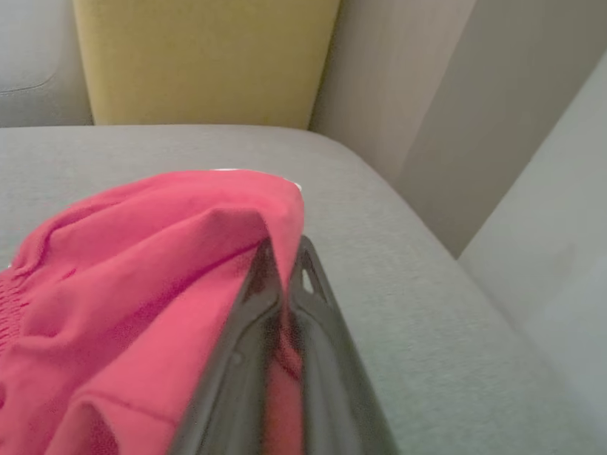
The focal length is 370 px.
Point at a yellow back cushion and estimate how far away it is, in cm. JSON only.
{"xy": [207, 18], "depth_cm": 39.3}
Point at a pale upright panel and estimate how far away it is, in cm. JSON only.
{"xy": [584, 143], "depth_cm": 41.5}
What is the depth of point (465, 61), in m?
0.341
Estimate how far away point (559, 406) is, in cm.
19.6
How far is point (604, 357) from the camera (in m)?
0.400
